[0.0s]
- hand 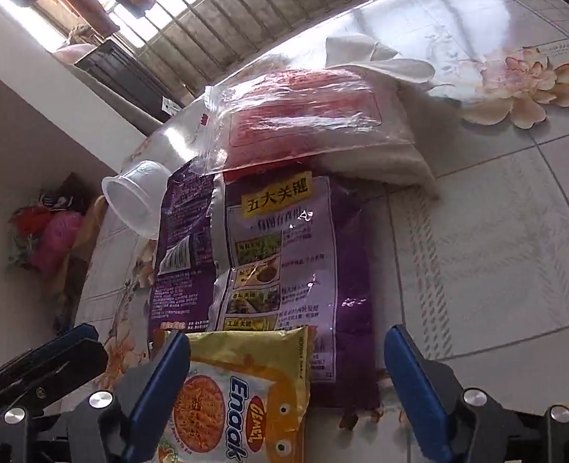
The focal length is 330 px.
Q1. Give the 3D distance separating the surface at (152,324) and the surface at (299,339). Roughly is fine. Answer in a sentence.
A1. The direct distance between the surface at (152,324) and the surface at (299,339) works out to 0.13 meters.

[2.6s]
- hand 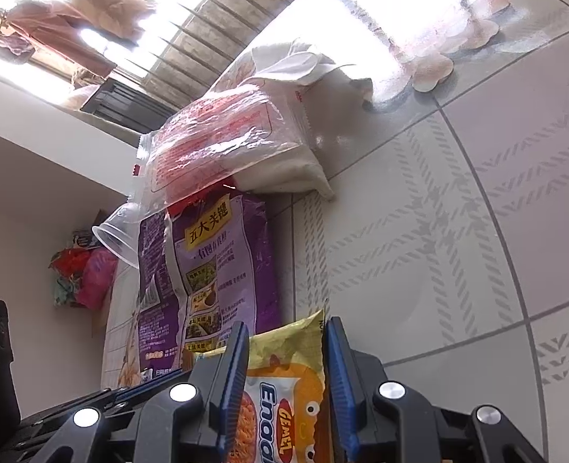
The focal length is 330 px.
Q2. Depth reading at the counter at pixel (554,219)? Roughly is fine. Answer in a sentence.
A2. The distance between the lens and the counter at pixel (554,219) is 0.08 meters.

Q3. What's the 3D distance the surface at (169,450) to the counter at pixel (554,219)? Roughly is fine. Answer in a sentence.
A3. The counter at pixel (554,219) lies at a distance from the surface at (169,450) of about 0.12 meters.

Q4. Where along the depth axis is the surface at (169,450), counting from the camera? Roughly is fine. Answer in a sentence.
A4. In camera coordinates, the surface at (169,450) has a depth of 0.05 meters.

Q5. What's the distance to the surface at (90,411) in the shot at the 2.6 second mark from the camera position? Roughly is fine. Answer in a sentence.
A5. The depth of the surface at (90,411) in the shot at the 2.6 second mark is 0.06 meters.

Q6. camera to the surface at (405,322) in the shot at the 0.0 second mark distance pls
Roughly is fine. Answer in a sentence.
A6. The surface at (405,322) in the shot at the 0.0 second mark lies at roughly 0.14 meters from the camera.

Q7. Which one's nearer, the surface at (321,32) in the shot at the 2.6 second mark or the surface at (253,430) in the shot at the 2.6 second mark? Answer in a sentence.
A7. When the surface at (321,32) in the shot at the 2.6 second mark and the surface at (253,430) in the shot at the 2.6 second mark are compared by distance to the camera, the closer is the surface at (253,430) in the shot at the 2.6 second mark.

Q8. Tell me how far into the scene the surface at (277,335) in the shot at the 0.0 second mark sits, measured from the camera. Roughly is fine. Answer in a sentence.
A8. The surface at (277,335) in the shot at the 0.0 second mark sits 0.16 meters from the camera.

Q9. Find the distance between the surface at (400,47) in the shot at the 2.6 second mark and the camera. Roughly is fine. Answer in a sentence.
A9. The range from the camera to the surface at (400,47) in the shot at the 2.6 second mark is 0.17 meters.

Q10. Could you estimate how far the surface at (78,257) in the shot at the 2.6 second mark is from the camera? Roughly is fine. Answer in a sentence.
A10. The range from the camera to the surface at (78,257) in the shot at the 2.6 second mark is 1.24 meters.

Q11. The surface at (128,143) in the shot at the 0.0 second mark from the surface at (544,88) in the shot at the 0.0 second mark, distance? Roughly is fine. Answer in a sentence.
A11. Going straight from the surface at (128,143) in the shot at the 0.0 second mark to the surface at (544,88) in the shot at the 0.0 second mark covers 1.46 meters.

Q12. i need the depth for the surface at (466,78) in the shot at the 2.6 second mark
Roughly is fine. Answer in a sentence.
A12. The surface at (466,78) in the shot at the 2.6 second mark lies at roughly 0.12 meters from the camera.

